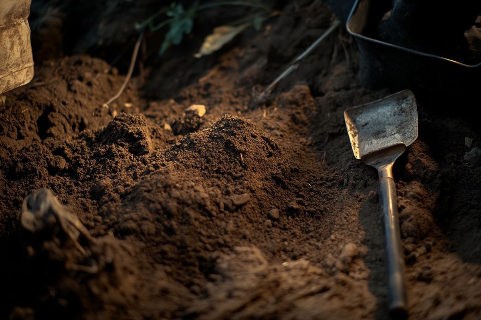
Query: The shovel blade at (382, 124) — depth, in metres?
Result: 0.658
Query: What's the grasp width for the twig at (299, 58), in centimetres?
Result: 0.7
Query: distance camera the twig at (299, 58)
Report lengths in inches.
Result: 30.3
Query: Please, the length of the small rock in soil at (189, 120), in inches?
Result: 2.2
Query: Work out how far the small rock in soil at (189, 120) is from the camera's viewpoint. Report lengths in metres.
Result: 0.717
